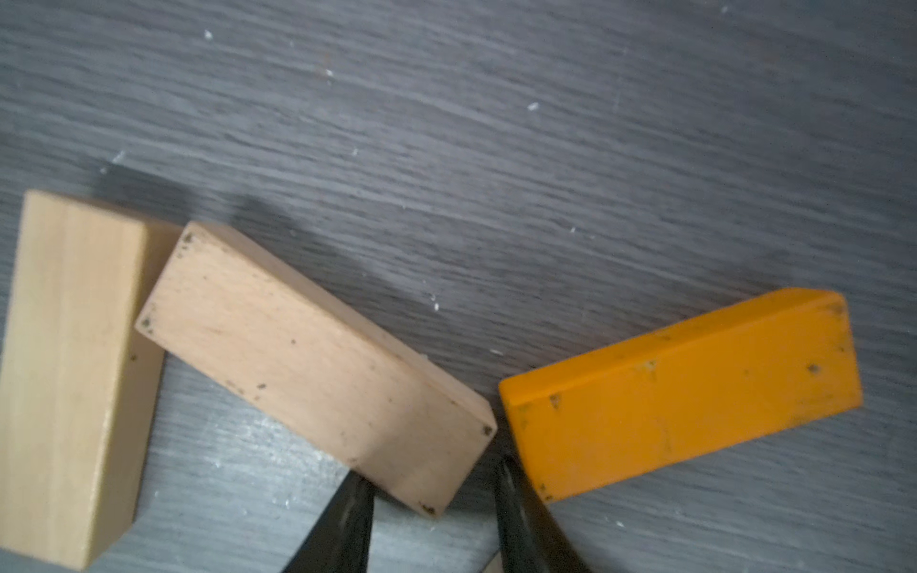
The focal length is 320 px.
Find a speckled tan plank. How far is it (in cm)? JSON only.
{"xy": [318, 366], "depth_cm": 7.8}
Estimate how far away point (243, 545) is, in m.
0.10
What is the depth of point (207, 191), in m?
0.09
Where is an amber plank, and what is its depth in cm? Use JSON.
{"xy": [679, 392], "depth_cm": 8.1}
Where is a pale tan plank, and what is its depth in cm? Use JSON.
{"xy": [75, 371], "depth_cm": 7.9}
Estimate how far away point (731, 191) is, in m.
0.09
